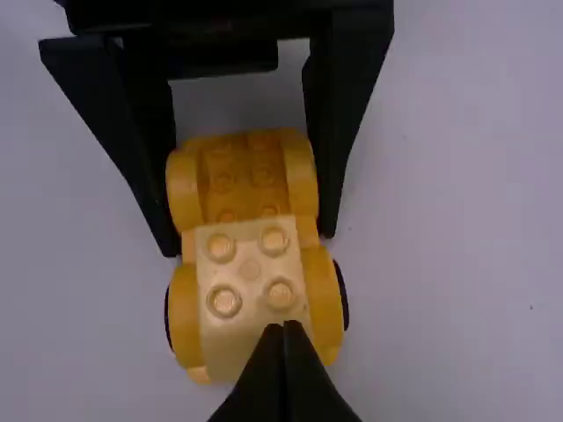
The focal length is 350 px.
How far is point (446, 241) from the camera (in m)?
0.150
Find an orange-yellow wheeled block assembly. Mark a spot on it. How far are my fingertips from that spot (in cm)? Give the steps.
Where the fingertips would meet: at (285, 341), depth: about 9.5 cm
Orange-yellow wheeled block assembly: at (257, 268), depth: about 10.7 cm
Ahead = object depth - fingertip depth = 10.7 - 9.5 = 1.2 cm
Right of the fingertips: about -0.8 cm
Down from the fingertips: about -1.8 cm
Distance = sqrt(ahead^2 + right^2 + down^2) = sqrt(1.2^2 + (-0.8)^2 + (-1.8)^2) = 2.3 cm
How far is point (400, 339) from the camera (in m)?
0.136
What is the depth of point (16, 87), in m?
0.186
